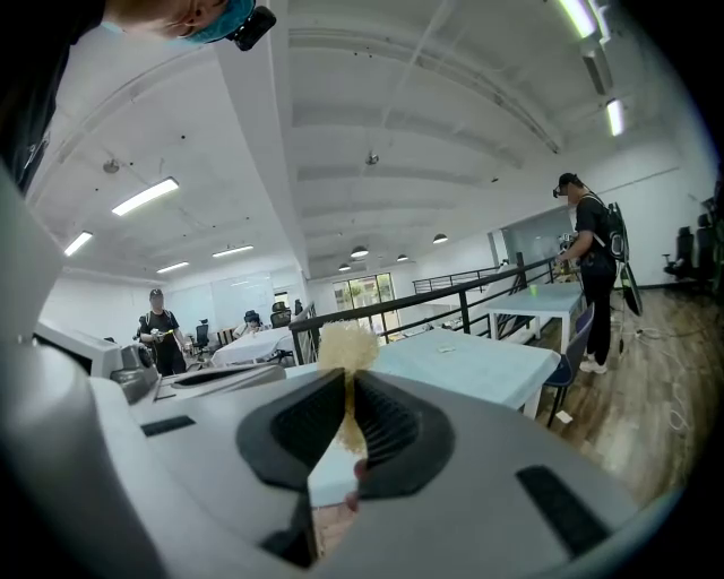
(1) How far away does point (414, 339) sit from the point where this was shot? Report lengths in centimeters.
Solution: 107.0 cm.
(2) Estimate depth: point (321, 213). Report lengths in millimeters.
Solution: 4405 mm.
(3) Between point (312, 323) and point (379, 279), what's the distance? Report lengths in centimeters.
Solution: 567.2 cm.
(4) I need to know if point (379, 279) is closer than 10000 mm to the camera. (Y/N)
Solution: Y.
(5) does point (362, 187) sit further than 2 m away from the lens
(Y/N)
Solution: Y.
